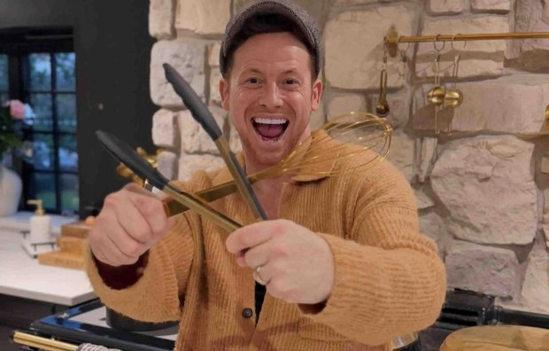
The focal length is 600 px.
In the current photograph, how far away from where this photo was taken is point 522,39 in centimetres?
135

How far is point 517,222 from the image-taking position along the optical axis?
1364mm

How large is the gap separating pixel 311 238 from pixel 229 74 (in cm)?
33

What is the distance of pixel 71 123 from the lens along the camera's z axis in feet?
8.34

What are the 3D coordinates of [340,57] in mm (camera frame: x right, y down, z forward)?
(164, -294, 1489)

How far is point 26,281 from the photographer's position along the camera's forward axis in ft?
5.80

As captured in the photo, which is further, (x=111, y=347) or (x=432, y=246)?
(x=111, y=347)

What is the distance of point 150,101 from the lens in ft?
6.86

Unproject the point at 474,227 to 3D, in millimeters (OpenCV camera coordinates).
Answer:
(467, 121, 1401)

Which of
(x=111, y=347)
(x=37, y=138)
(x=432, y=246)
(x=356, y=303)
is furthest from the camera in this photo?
(x=37, y=138)

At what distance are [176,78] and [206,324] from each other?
1.31 ft

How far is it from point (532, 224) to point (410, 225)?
2.65ft

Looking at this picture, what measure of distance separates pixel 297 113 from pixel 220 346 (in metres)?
0.32

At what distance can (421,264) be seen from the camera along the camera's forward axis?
608mm

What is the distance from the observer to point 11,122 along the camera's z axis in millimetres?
2510

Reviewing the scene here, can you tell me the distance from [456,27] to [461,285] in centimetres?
61

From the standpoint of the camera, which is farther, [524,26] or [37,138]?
[37,138]

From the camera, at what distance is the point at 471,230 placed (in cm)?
141

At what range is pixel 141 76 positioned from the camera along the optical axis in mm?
2086

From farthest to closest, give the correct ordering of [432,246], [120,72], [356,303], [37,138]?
[37,138]
[120,72]
[432,246]
[356,303]

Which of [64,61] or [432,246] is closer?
[432,246]

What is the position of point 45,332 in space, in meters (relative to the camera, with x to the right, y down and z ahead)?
(-0.55, 0.38, 1.44)

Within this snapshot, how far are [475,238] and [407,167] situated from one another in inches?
9.1
